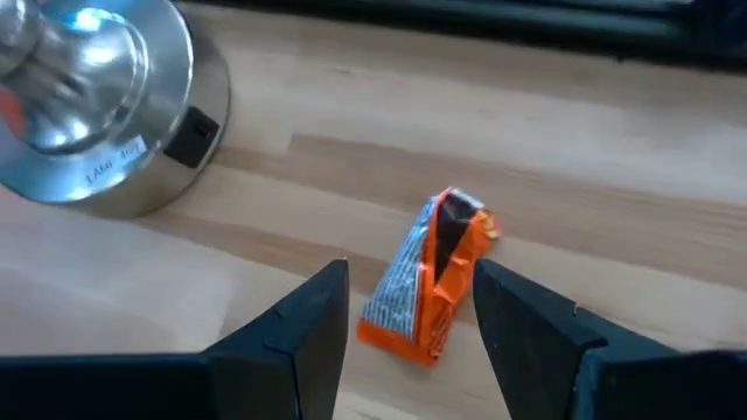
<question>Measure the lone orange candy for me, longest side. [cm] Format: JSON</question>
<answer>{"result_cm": 8.0}</answer>
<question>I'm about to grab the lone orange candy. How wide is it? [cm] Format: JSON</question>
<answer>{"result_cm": 3.5}</answer>
